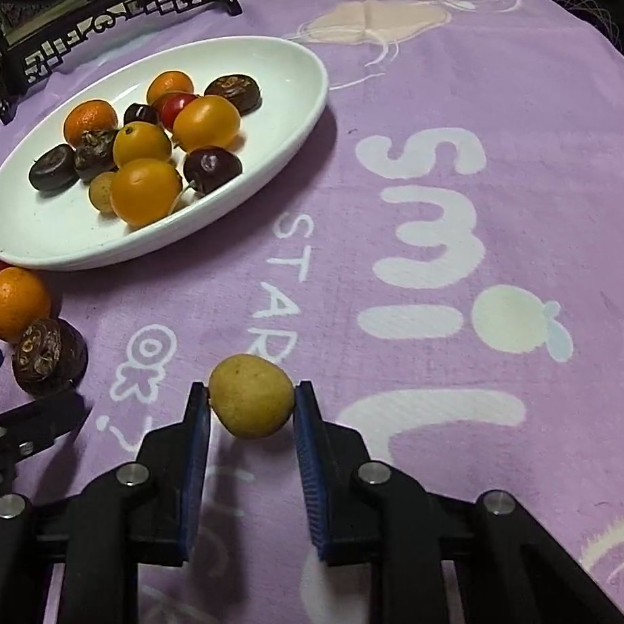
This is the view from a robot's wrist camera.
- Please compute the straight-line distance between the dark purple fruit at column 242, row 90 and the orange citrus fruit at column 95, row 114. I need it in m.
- 0.114 m
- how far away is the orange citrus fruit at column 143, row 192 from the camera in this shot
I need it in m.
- 0.195 m
